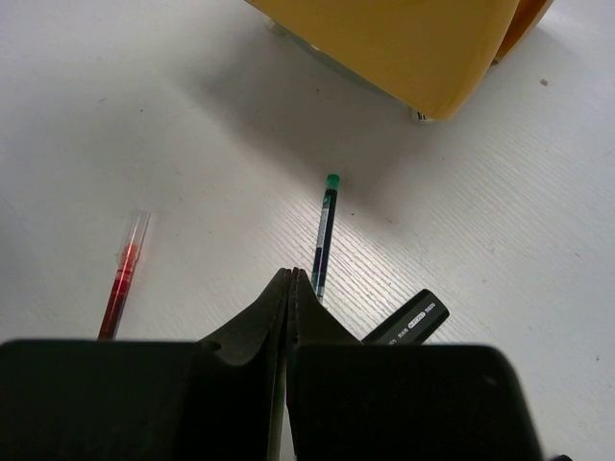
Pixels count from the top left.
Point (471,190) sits 0.280 m from the camera.
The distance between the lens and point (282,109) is 0.312 m.
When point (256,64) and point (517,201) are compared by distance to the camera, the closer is point (517,201).
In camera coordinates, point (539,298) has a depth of 0.252 m.
